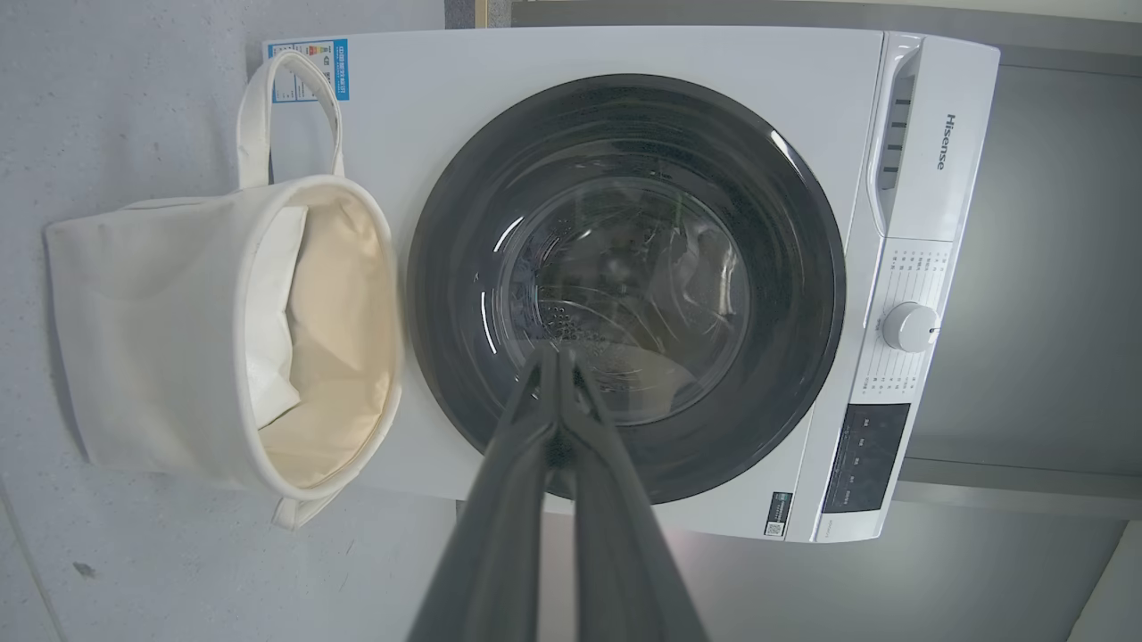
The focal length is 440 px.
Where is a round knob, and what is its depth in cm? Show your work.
Location: (910, 326)
Endpoints: (885, 317), (935, 336)
Size in pixels = sqrt((935 - 885)^2 + (336 - 317)^2) = 53 px
True size: about 5.3 cm
Distance from the camera = focal length * true size / size in pixels = 440 * 5.3 / 53 = 44.0 cm
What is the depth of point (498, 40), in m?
0.479
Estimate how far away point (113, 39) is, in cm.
38.1
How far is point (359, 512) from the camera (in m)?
0.852
